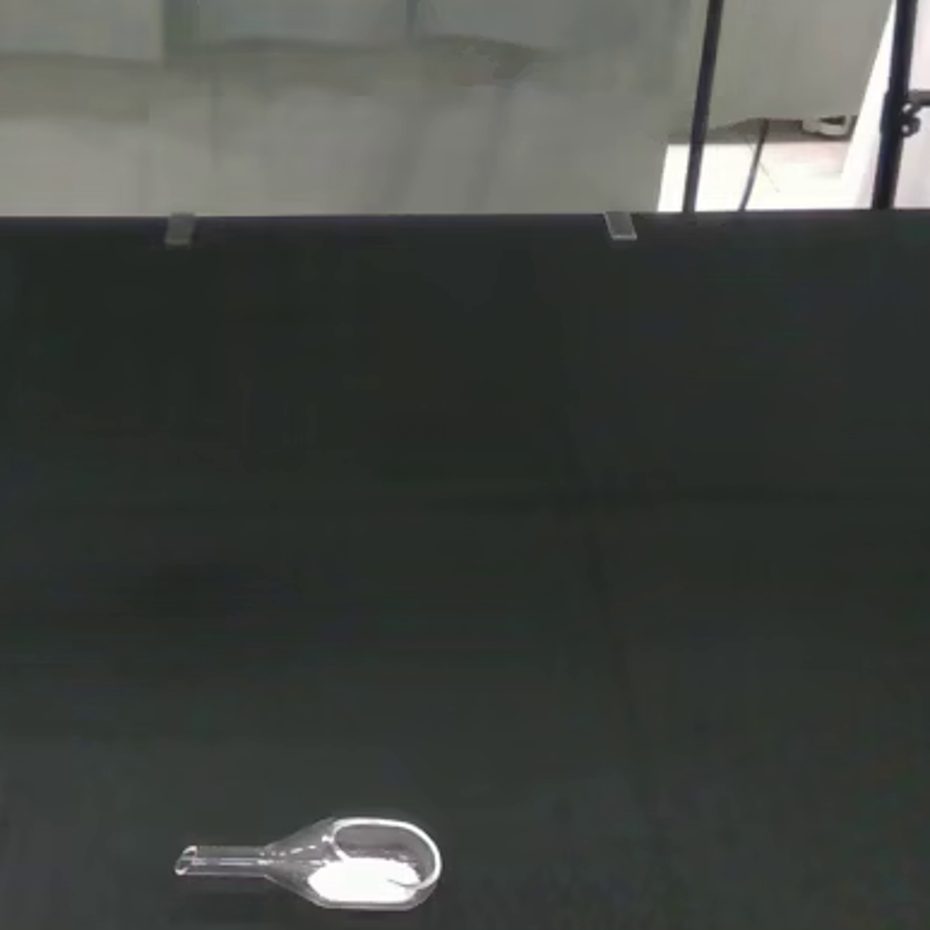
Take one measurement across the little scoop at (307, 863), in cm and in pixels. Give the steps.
Physical span ~ 10.8 cm
Endpoints: (176, 863), (440, 863)
Span in the image = 440 - 176 = 264 px
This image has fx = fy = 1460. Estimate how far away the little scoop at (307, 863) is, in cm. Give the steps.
Depth = focal length * physical span / span in the image = 1460 * 10.8 / 264 = 59.7 cm
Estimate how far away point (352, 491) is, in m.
0.803
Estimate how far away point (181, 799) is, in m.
0.632
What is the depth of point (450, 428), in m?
0.852
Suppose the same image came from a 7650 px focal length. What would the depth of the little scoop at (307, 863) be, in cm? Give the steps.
Depth = focal length * physical span / span in the image = 7650 * 10.8 / 264 = 313.0 cm
